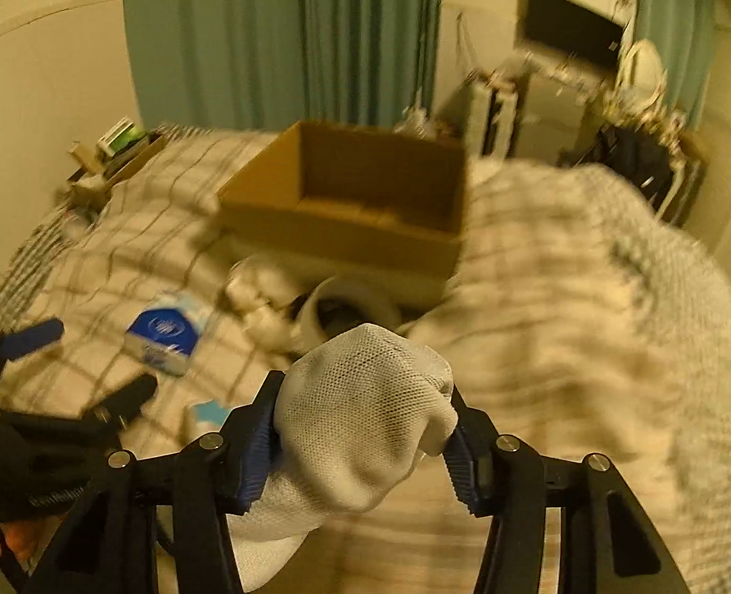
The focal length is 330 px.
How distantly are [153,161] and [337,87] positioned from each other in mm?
2089

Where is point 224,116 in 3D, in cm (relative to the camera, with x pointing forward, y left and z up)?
(122.0, 64.1, 82.4)

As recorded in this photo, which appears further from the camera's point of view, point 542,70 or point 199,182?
point 542,70

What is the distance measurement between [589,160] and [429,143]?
123.3 cm

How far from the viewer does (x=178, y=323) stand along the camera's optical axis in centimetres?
21.6

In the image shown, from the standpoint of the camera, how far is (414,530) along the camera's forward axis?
4.82 inches

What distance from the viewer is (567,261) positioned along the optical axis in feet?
0.99

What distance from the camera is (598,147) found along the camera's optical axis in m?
1.02

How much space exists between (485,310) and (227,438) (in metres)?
0.21

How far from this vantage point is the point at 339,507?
3.36 inches

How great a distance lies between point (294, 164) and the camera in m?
0.39

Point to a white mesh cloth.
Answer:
[366,405]

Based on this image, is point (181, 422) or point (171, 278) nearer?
point (181, 422)

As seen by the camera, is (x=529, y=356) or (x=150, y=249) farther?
(x=150, y=249)

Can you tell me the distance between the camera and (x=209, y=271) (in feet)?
0.97

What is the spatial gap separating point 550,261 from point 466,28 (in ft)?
7.05

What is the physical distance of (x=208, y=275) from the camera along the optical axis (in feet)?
0.97

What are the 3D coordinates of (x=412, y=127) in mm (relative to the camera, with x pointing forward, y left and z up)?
(1575, -256, 910)
